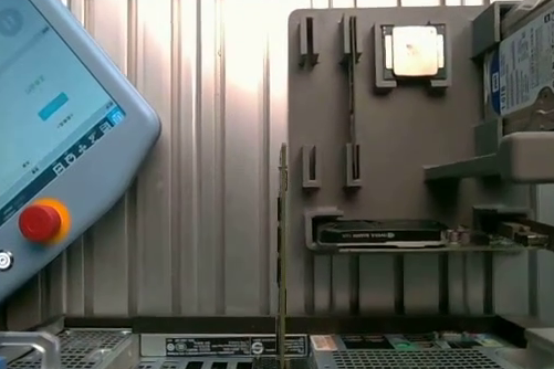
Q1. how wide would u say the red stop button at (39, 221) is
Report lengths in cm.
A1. About 3.1 cm.

